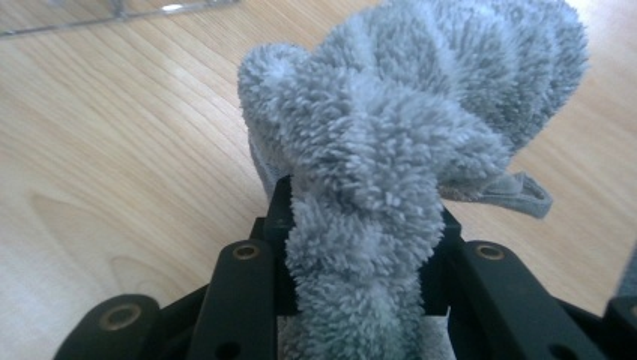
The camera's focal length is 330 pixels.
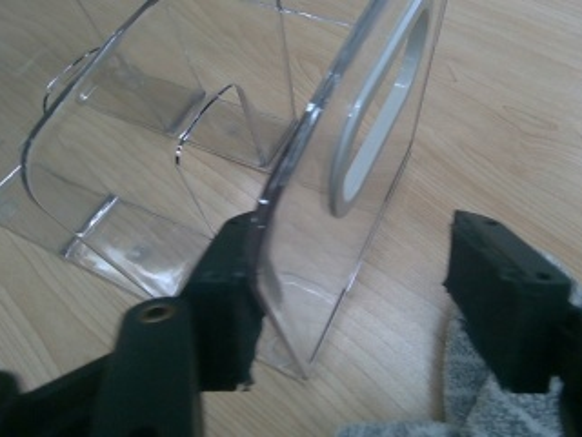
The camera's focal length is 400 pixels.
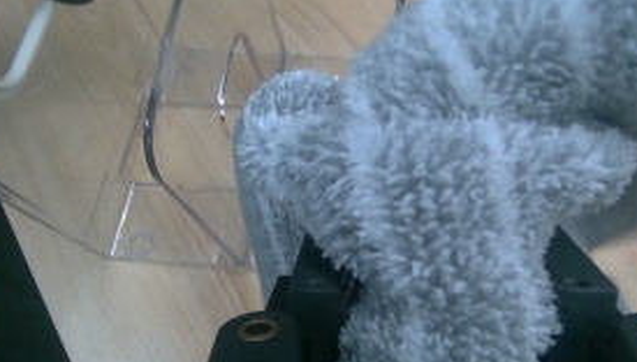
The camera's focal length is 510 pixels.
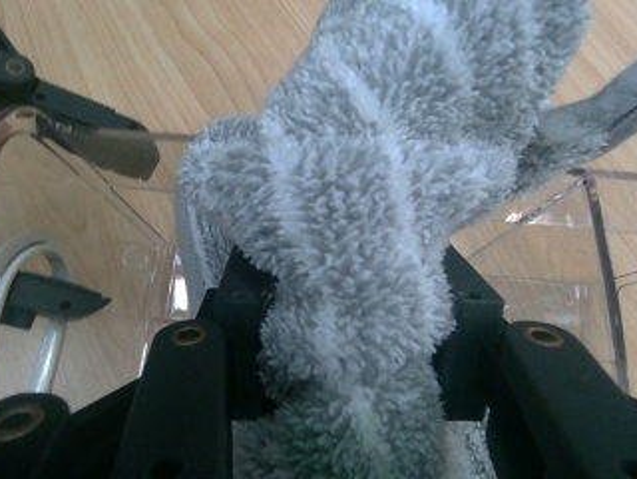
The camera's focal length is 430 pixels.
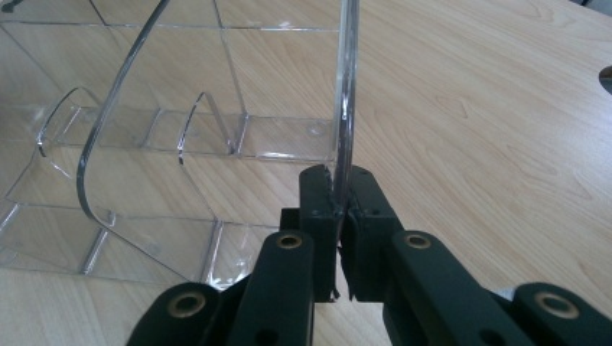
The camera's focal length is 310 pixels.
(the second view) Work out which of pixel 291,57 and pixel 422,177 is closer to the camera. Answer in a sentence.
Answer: Of the two, pixel 291,57 and pixel 422,177, the one nearest the camera is pixel 422,177.
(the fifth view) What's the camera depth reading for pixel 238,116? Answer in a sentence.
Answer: The camera depth at pixel 238,116 is 268 millimeters.
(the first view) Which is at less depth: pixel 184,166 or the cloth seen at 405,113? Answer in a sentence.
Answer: From the camera's viewpoint, the closer of pixel 184,166 and the cloth seen at 405,113 is the cloth seen at 405,113.
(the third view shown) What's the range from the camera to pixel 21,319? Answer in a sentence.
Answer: The camera sees pixel 21,319 at a depth of 369 millimeters.
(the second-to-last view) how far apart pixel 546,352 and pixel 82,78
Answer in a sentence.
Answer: The distance separating pixel 546,352 and pixel 82,78 is roughly 304 millimeters.
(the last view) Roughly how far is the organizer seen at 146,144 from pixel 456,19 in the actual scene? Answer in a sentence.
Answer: The estimated distance from pixel 456,19 to the organizer seen at 146,144 is 328 millimeters.
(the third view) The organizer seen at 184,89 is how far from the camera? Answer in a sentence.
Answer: Along the camera's viewing axis, the organizer seen at 184,89 is 335 millimeters out.
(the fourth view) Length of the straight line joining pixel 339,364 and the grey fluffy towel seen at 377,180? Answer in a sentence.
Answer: A string stretched from pixel 339,364 to the grey fluffy towel seen at 377,180 would measure 32 millimeters.
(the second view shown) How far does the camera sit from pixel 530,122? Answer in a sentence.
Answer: The picture puts pixel 530,122 at a depth of 247 millimeters.
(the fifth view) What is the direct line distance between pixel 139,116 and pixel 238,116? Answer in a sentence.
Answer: The vector from pixel 139,116 to pixel 238,116 has a length of 89 millimeters.
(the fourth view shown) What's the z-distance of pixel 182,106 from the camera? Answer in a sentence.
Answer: The depth of pixel 182,106 is 270 millimeters.
